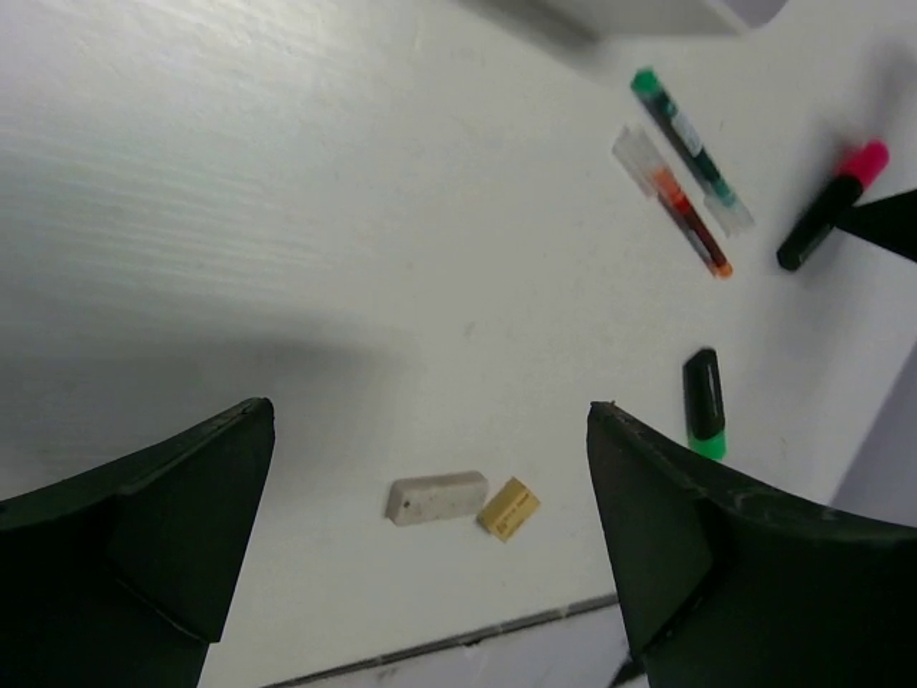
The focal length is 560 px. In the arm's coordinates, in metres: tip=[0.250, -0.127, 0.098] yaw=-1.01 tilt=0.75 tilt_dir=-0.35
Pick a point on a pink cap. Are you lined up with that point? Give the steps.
Pink cap: pixel (867, 164)
Where the gripper would land if lowered straight down: (295, 308)
Gap right in the picture ≈ 0.407 m
Gap up in the picture ≈ 0.024 m
Picture right, in the arm's axes = (cos(yaw), sin(yaw)) = (cos(-1.01), sin(-1.01)) = (0.532, -0.847)
Picture up, in the arm's axes = (-sin(yaw), cos(yaw)) = (0.847, 0.532)
Move = gap right * picture right + gap up * picture up = 0.407 * (0.532, -0.847) + 0.024 * (0.847, 0.532) = (0.237, -0.332) m
New position = tip + move = (0.250, -0.127) + (0.237, -0.332) = (0.487, -0.459) m
Distance to move = sqrt(0.237^2 + (-0.332)^2) = 0.408 m
Lined up (within 0.02 m)? 0.408 >= 0.02, so no
